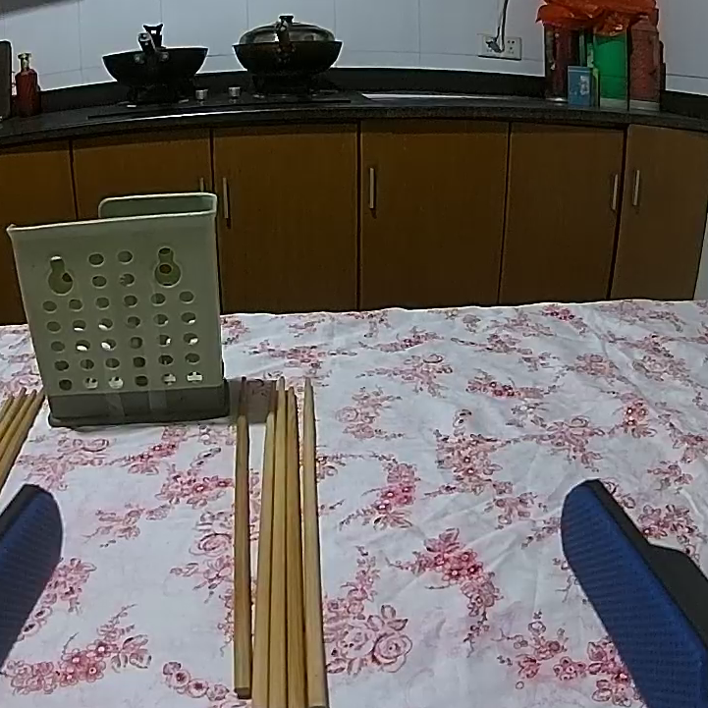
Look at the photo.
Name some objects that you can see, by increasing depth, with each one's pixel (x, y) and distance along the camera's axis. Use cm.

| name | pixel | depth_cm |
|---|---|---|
| wooden chopstick | [243, 683] | 21.8 |
| black wok | [155, 66] | 156.3 |
| black wok | [288, 47] | 158.1 |
| gas stove | [256, 93] | 172.0 |
| red sauce bottle | [27, 94] | 185.0 |

